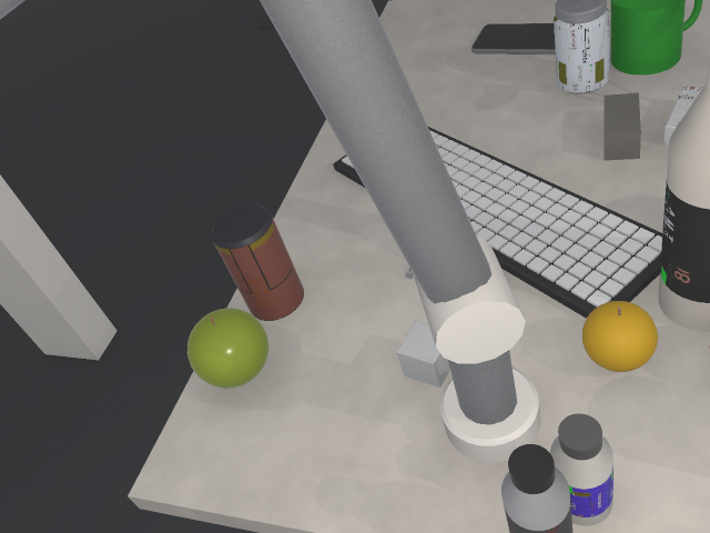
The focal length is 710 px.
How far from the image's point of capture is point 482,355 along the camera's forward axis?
518mm

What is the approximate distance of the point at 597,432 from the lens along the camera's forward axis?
499 mm

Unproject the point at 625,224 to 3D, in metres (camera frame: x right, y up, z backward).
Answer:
(0.284, 0.044, -0.745)

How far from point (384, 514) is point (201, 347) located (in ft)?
0.783

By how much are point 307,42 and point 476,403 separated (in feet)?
1.122

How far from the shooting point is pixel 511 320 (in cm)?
49.7

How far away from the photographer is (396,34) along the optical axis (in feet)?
3.926

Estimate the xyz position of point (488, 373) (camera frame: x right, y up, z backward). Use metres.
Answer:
(0.104, -0.083, -0.552)

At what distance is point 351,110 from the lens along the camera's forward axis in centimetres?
38.0

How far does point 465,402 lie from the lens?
0.591 metres

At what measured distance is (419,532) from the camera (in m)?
0.586

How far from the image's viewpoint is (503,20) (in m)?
1.143

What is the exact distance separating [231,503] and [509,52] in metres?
0.759

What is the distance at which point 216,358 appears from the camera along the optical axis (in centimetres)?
69.3

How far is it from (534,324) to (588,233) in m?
0.126

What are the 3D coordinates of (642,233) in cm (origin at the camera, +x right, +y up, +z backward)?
(29.6, 3.4, -73.1)
